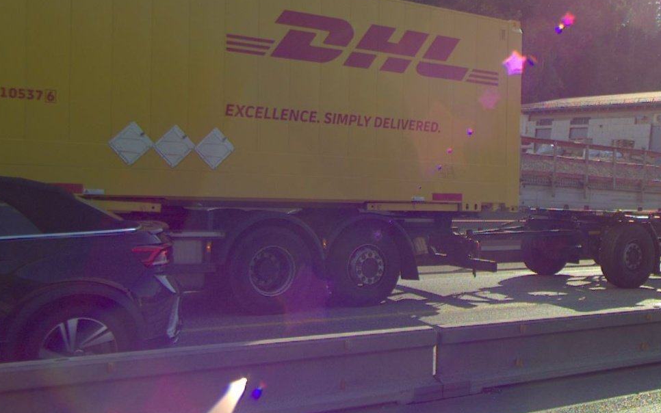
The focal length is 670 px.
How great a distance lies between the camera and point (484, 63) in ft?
31.3

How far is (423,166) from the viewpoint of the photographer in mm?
9171

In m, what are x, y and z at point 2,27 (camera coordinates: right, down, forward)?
(-3.22, -1.71, 7.08)

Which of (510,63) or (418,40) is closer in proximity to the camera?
(418,40)

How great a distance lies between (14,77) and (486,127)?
19.5ft

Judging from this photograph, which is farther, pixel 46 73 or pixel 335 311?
pixel 335 311

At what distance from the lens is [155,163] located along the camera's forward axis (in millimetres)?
7714

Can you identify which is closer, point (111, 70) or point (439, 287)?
point (111, 70)

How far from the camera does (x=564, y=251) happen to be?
523 inches

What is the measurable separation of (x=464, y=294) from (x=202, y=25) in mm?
4976

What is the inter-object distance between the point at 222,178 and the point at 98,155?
1.33 meters

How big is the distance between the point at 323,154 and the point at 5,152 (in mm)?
3457

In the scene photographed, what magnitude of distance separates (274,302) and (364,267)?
129 cm

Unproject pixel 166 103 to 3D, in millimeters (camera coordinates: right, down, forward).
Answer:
(-1804, -1105, 7751)

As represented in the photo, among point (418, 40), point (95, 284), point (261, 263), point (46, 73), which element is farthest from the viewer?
point (418, 40)

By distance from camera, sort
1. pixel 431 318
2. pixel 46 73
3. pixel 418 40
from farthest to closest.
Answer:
pixel 418 40, pixel 431 318, pixel 46 73

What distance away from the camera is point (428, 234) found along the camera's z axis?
10.1 metres

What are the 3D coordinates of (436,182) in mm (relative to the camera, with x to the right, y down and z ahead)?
(1484, -322, 9259)

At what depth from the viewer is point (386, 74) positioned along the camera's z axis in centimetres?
892

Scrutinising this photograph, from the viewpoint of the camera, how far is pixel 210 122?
793 centimetres

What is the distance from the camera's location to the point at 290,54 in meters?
8.30

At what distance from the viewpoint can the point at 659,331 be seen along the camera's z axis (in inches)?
240

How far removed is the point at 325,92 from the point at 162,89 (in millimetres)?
1967
